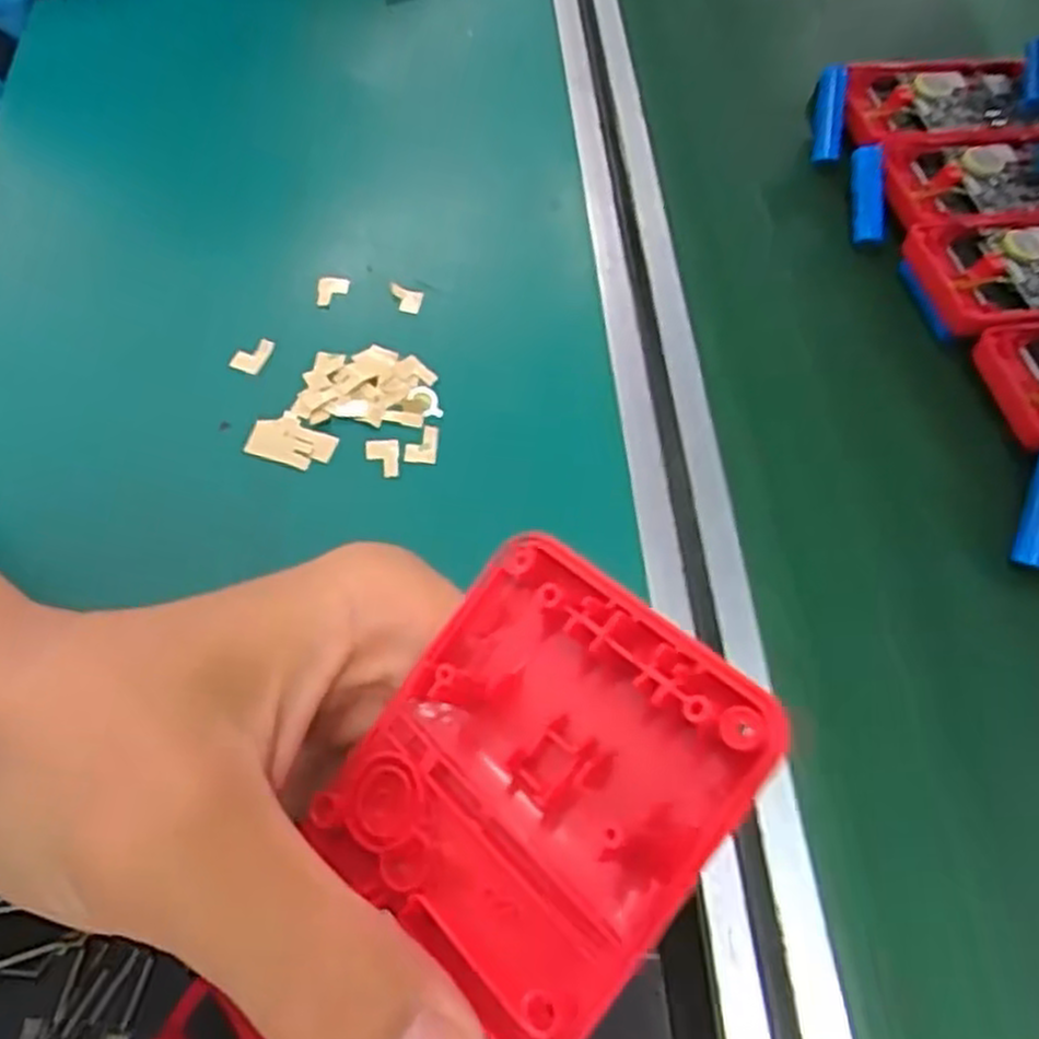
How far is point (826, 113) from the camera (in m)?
0.443
